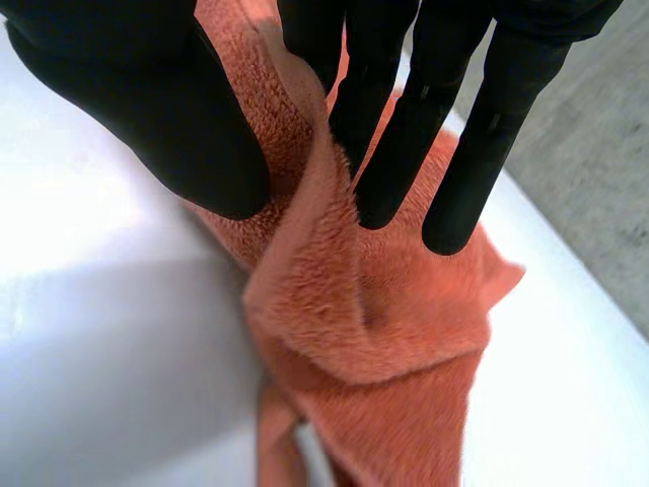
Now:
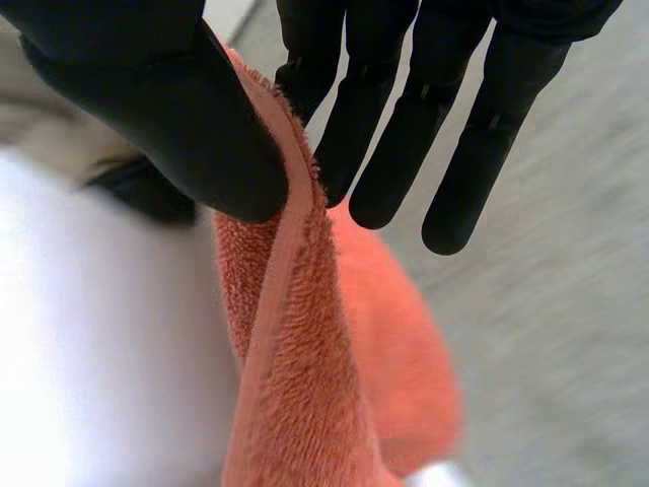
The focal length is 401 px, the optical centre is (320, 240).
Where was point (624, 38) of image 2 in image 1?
out of view
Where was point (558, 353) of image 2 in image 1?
out of view
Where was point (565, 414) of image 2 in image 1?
out of view
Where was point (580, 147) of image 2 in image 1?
out of view
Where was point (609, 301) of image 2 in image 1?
out of view
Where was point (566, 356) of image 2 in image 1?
out of view
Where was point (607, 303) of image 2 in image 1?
out of view
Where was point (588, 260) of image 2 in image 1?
out of view
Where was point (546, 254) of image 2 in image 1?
out of view
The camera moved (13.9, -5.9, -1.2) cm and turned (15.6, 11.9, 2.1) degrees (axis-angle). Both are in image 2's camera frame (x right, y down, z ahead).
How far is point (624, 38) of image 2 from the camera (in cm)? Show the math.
Match in image 1: out of view, so can't triangulate
Depth ≈ 49.1 cm
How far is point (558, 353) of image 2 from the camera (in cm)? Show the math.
Match in image 1: out of view, so can't triangulate
Depth ≈ 49.4 cm
